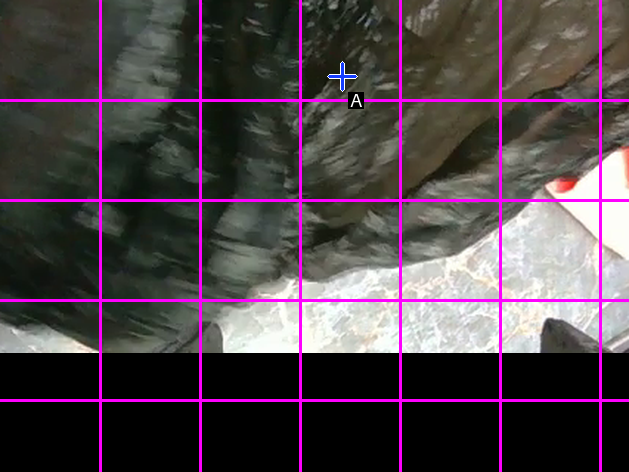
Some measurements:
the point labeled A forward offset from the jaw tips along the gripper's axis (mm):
67
